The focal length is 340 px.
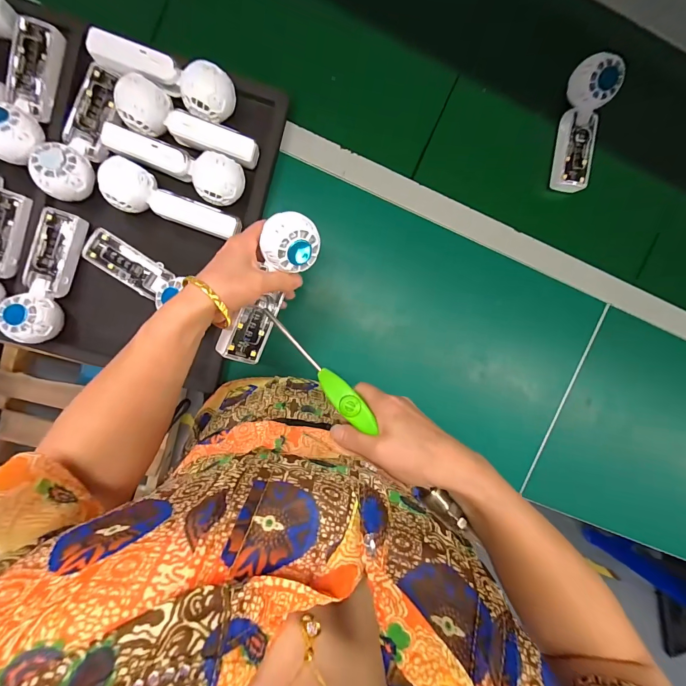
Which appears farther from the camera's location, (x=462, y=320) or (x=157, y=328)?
(x=462, y=320)

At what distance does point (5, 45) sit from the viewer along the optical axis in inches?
17.05

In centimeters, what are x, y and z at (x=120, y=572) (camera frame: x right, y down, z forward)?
(-8.3, 8.6, 12.7)

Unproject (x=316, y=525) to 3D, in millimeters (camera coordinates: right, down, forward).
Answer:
(-13, 91, 171)

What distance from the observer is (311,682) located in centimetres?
13.7

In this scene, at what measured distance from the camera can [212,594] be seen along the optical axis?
0.418 ft

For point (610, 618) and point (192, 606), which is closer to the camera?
point (192, 606)

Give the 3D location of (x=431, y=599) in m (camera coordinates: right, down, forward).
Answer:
(0.044, 0.127, 0.169)

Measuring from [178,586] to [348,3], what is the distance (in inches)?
29.02

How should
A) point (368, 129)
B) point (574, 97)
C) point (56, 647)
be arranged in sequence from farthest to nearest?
point (368, 129)
point (574, 97)
point (56, 647)

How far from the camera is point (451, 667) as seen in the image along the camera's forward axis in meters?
0.142

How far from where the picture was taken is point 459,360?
0.569m

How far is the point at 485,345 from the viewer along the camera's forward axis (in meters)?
0.552

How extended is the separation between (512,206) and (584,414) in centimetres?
115.6

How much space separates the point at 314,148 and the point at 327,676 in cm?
55.2

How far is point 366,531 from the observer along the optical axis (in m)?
0.179

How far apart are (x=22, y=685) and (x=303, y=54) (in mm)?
692

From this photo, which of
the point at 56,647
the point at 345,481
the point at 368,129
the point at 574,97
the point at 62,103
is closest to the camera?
the point at 56,647

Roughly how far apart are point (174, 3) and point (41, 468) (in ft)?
1.993

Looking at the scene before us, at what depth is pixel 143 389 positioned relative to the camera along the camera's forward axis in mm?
287

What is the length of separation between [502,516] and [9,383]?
5.019 feet

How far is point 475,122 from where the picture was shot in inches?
20.90

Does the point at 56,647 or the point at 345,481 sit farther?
the point at 345,481
